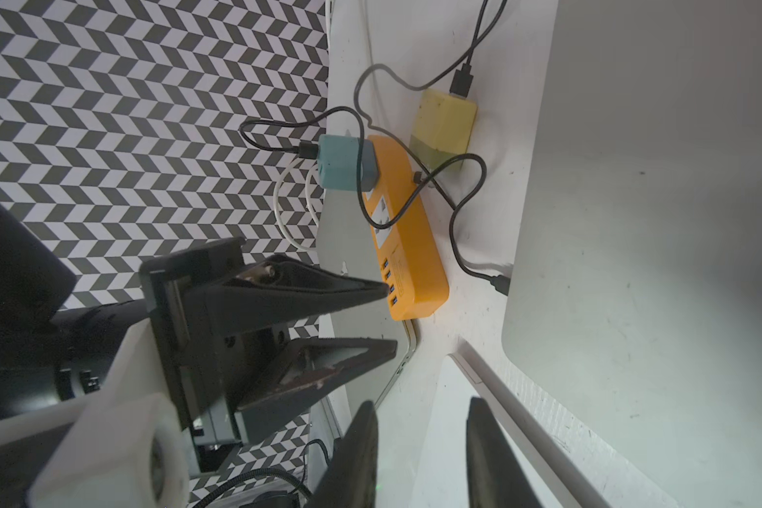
**Question:** How far forward is the orange power strip @ (406, 245), measured from the fingertips along where the gripper points (centimeters)?
**Answer:** 15.4 centimeters

**Question:** How far forward is the closed grey laptop @ (673, 150), measured from the fingertips along where the gripper points (centimeters)?
**Answer:** 4.6 centimeters

**Question:** How far forward is the teal adapter @ (343, 165), measured from the fingertips along where the gripper points (centimeters)?
**Answer:** 19.9 centimeters

